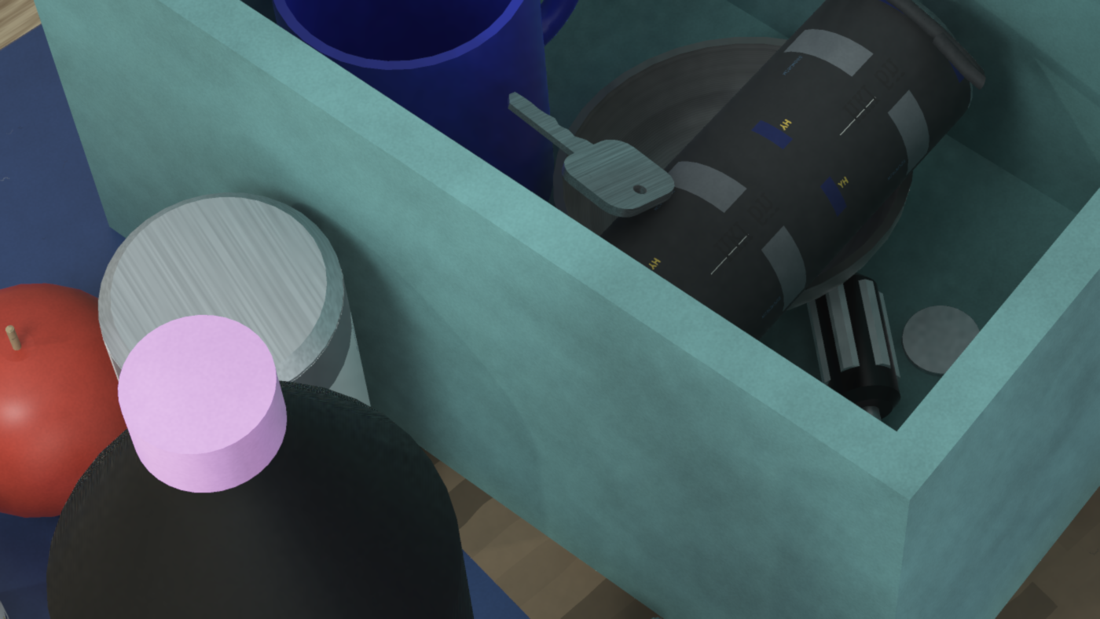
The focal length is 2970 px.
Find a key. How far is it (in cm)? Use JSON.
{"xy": [601, 166], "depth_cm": 82.8}
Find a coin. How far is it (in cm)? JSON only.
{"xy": [937, 338], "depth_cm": 90.7}
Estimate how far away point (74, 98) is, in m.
0.88
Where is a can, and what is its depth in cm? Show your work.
Position in the image: (798, 161)
Endpoints: (727, 102), (862, 225)
Size in pixels = sqrt((862 - 727)**2 + (225 - 102)**2) = 183 px
Physical size ~ 5.2 cm
Depth = focal length * physical size / size in pixels = 2970 * 5.2 / 183 = 84.4 cm
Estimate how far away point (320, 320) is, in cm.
78.6
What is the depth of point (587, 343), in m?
0.76
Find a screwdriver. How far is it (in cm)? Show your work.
Position in the image: (856, 345)
Endpoints: (817, 357), (893, 342)
Size in pixels = sqrt((893 - 817)**2 + (357 - 342)**2) = 77 px
Physical size ~ 2.3 cm
Depth = focal length * physical size / size in pixels = 2970 * 2.3 / 77 = 88.7 cm
